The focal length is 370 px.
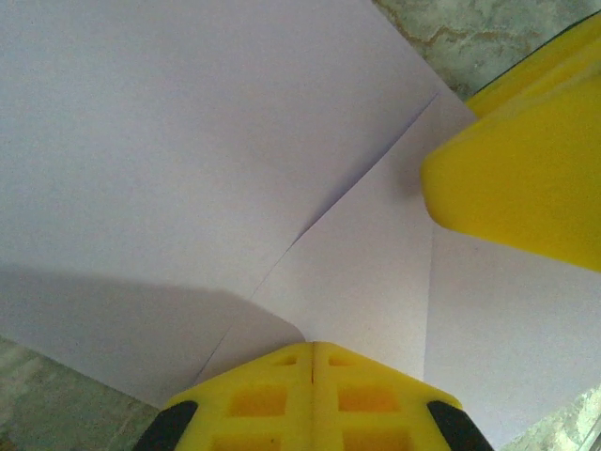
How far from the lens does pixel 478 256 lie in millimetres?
118

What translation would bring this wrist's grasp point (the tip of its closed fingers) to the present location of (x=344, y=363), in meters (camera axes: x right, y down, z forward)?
(0.007, -0.005, -0.013)

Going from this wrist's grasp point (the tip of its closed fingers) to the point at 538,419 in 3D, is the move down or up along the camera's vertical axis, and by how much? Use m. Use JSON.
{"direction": "down", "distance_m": 0.040}

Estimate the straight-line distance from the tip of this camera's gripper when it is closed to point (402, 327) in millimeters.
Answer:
32

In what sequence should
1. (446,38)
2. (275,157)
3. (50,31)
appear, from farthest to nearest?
(446,38), (275,157), (50,31)

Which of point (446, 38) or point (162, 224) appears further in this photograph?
point (446, 38)

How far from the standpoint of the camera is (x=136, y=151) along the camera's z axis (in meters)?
0.071

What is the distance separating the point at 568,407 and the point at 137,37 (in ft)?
0.729

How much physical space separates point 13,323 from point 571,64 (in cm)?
11.0

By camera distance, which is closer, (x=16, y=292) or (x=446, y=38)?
(x=16, y=292)

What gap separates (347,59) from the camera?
0.304 ft

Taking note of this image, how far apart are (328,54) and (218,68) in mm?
29

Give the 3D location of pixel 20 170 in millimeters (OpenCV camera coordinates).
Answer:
(-48, -9, 62)

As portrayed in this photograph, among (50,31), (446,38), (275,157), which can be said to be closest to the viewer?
(50,31)

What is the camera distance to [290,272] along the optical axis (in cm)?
9.0

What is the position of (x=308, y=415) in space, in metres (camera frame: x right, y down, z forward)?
(0.001, 0.031, 0.060)

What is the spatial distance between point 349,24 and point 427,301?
3.17 inches

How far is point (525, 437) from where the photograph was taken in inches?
6.07

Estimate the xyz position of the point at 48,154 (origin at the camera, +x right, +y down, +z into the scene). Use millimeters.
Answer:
(-45, -12, 64)

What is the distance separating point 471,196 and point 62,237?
7.7 centimetres

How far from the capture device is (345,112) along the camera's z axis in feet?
0.307

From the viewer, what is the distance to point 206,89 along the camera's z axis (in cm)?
7.6

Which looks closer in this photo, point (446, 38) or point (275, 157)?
point (275, 157)

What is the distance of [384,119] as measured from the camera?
0.100m

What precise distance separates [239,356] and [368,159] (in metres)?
0.059

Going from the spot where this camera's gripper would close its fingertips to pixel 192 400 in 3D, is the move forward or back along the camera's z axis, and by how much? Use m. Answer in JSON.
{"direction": "back", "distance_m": 0.028}

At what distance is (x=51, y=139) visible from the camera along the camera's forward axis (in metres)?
0.064
